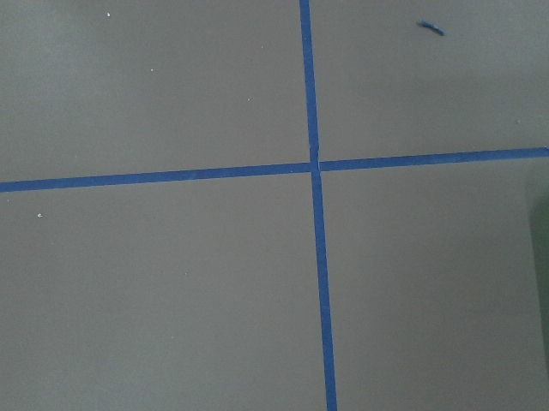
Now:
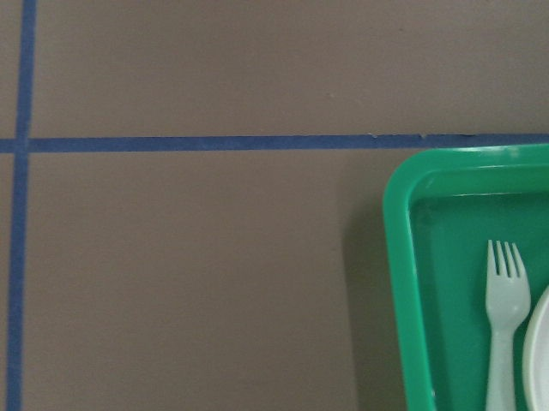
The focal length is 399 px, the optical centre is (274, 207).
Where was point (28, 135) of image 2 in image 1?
[319, 159]
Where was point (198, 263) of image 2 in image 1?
[439, 238]
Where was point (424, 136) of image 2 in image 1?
out of view
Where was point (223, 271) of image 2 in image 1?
[455, 242]
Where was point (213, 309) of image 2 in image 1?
[451, 266]
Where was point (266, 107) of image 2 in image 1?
[475, 132]
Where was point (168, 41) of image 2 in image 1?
[404, 89]
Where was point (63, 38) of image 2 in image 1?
[332, 90]
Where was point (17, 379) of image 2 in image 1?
[333, 315]
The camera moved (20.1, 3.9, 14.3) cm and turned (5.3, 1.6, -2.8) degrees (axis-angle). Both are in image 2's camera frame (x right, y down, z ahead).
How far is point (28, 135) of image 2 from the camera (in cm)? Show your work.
Match in image 1: (319, 159)
Lens distortion: small
With the camera's turn undone = (319, 159) rotated by (-5.3, -1.6, 2.8) degrees = (309, 198)
Parallax in x = 309 - 28 = 281 px
Pixels from centre = 309 - 274 = 35 px
Depth = (focal length * move right - pixels from centre * move ahead) / parallax = (399 * 20.1 - 35 * 14.3) / 281 = (8019.9 - 500.5) / 281 = 7519.4 / 281 = 26.8 cm
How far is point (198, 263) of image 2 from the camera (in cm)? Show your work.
Match in image 1: (439, 238)
Lens distortion: small
With the camera's turn undone = (439, 238) rotated by (-5.3, -1.6, 2.8) degrees = (425, 283)
Parallax in x = 425 - 198 = 227 px
Pixels from centre = 425 - 274 = 151 px
Depth = (focal length * move right - pixels from centre * move ahead) / parallax = (399 * 20.1 - 151 * 14.3) / 227 = (8019.9 - 2159.3) / 227 = 5860.6 / 227 = 25.8 cm
